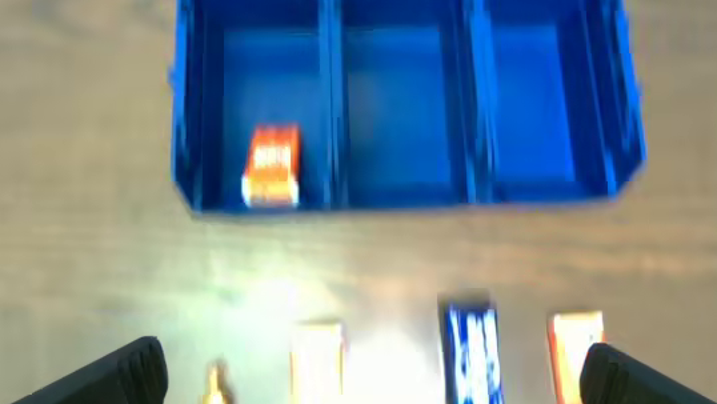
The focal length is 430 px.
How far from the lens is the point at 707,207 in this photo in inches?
13.57

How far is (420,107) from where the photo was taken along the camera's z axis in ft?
1.12

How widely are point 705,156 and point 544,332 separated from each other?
0.20 m

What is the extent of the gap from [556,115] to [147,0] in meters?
0.35

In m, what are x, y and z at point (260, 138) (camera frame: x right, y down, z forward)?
(-0.064, -0.042, 0.286)

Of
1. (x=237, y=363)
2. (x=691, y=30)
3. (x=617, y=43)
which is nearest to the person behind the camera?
(x=617, y=43)

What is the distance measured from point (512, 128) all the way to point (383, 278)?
0.16 m

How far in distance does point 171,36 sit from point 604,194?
349mm

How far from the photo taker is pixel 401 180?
0.33 meters

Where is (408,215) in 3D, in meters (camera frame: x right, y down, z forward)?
(0.039, 0.010, 0.334)

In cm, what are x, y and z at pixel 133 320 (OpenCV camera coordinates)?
(-16.3, 8.6, 31.3)

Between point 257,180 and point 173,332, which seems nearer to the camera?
point 257,180

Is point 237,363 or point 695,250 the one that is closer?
point 237,363

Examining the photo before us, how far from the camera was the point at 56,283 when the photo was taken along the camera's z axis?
31.6 cm

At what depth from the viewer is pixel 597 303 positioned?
328 mm

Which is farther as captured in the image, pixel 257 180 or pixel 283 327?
pixel 283 327

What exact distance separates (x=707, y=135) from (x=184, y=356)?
17.80 inches

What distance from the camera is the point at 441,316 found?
12.67 inches

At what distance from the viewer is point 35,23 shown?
349mm

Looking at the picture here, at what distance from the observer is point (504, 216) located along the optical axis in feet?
1.10

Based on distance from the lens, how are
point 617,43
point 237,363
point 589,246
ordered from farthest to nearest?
point 589,246
point 237,363
point 617,43

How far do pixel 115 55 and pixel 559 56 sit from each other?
36.0 cm

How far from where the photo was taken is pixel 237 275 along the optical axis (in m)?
0.32
